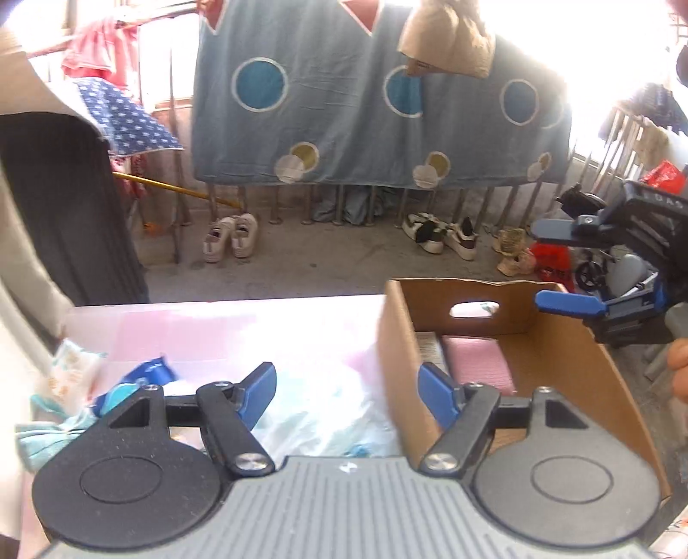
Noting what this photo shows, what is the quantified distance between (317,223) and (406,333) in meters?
1.249

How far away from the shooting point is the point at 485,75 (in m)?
0.780

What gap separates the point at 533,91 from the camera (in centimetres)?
104.0

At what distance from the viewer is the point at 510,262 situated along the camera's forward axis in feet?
4.409

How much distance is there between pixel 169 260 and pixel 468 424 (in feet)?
4.534

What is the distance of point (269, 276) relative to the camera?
1.205 metres

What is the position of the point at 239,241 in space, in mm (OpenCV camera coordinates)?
(-435, -206, 1232)

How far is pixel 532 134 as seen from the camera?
1.185 metres

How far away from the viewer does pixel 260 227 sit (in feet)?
4.697

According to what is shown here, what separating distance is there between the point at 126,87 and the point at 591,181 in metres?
2.404

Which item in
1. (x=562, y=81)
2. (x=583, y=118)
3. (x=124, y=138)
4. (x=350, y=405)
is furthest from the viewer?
(x=583, y=118)

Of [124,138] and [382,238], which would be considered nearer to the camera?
[124,138]

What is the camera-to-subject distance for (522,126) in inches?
45.76

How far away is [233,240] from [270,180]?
304mm

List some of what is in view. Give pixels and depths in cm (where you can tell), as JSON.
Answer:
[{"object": "dark skirt", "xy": [65, 207]}, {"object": "pink ribbed cloth", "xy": [477, 366], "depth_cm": 40.1}, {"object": "brown cardboard box", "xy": [555, 357], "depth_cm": 41.2}, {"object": "pink-topped table", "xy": [241, 331], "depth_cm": 46.3}, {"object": "blue spotted blanket", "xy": [379, 108], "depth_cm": 111.6}]

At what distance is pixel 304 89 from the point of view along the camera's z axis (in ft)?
3.417

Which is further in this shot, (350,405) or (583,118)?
(583,118)

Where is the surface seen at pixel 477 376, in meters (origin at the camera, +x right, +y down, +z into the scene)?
(0.172, 0.111, 0.387)
